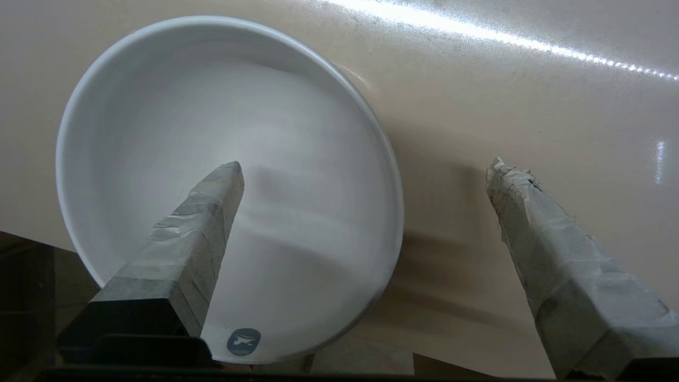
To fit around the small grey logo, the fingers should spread 1.1 cm.
